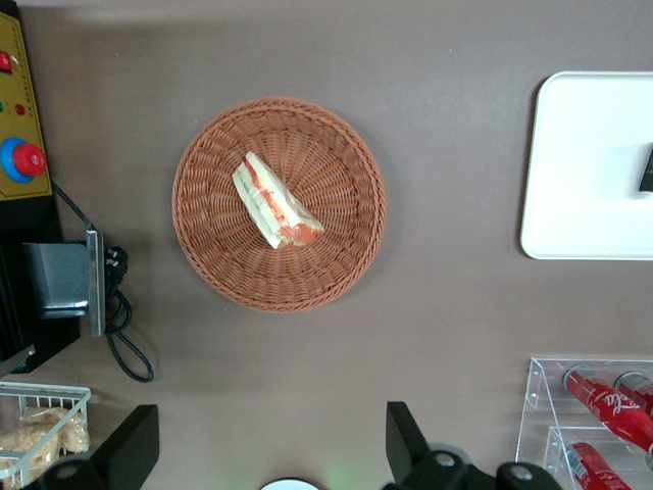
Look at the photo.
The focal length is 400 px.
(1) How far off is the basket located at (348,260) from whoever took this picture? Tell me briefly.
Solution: Looks like 57.7cm.
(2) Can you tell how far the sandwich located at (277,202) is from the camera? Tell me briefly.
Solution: Maybe 48.9cm.
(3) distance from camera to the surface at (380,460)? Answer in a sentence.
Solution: The depth is 69.3cm.
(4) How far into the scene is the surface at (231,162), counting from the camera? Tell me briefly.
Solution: Approximately 56.8cm.
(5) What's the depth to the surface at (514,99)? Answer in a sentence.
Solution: The surface at (514,99) sits about 55.6cm away.
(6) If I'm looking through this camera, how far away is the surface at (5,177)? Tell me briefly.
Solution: Roughly 48.8cm.
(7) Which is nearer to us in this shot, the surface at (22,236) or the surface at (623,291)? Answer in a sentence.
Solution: It looks like the surface at (22,236) is nearer.
